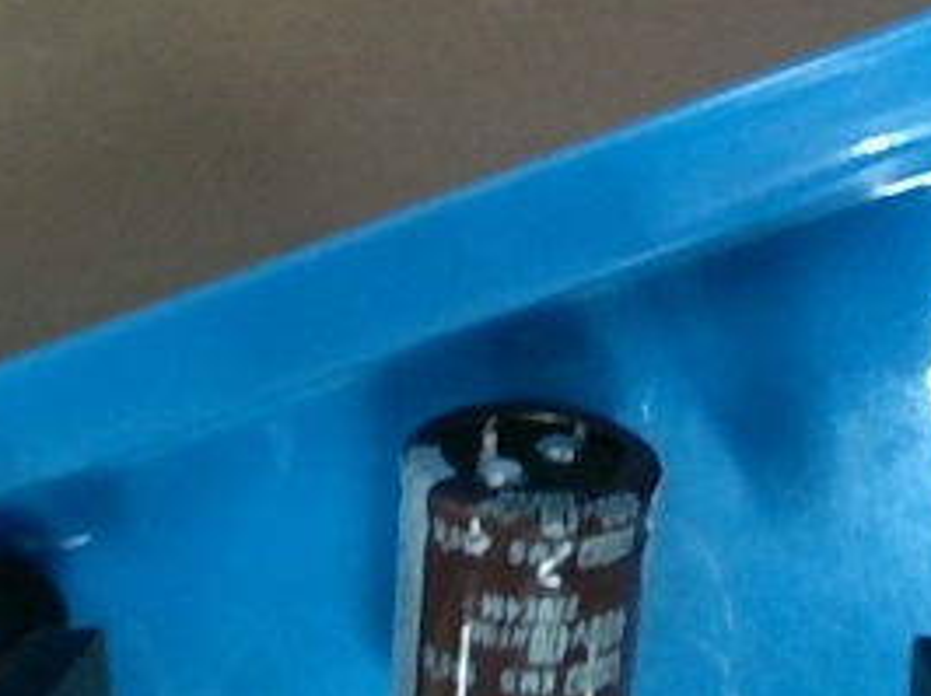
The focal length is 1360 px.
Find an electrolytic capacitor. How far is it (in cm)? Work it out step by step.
Location: (519, 620)
Endpoints: (399, 621), (636, 643)
Span in the image = √((636 - 399)² + (643 - 621)²) = 238 px
Actual span ≈ 2.7 cm
Depth = focal length × actual span / span in the image = 1360 × 2.7 / 238 = 15.4 cm
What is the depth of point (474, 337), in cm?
16.8
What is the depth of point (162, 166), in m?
0.165
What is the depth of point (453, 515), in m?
0.145
